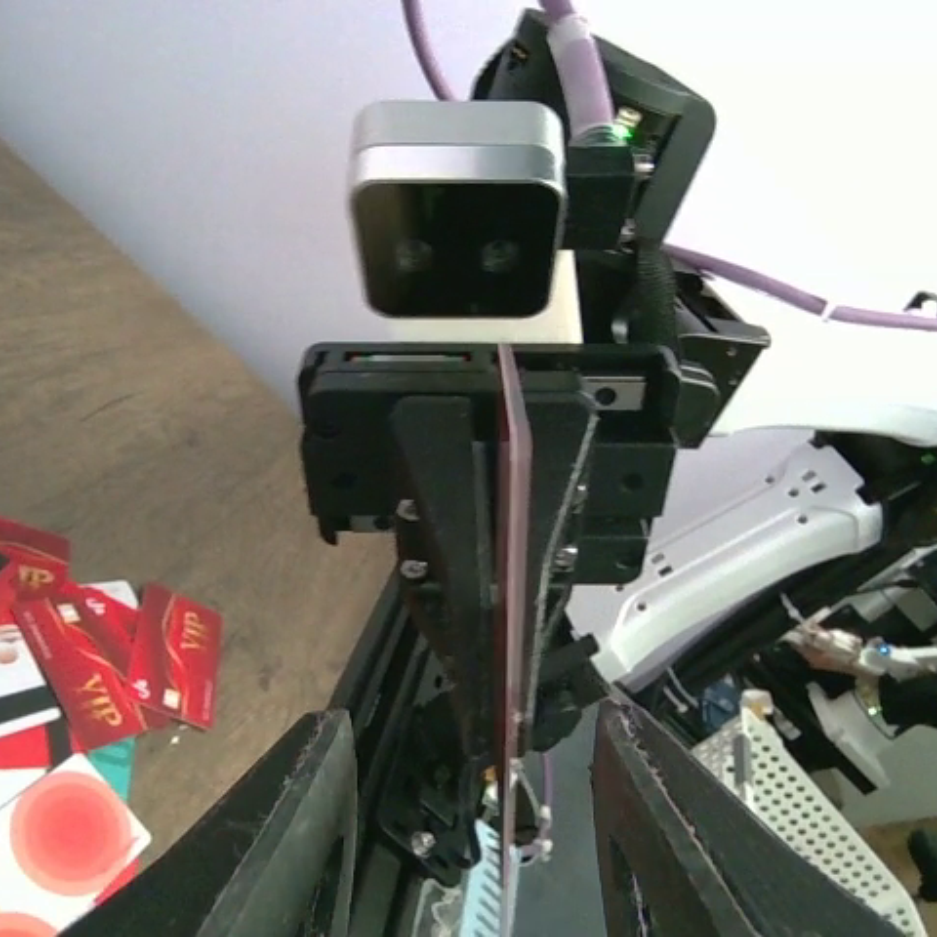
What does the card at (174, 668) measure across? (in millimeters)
Approximately 52 mm.
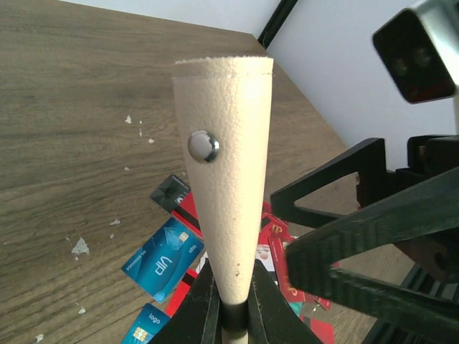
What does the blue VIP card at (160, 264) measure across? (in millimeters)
Approximately 54 mm.
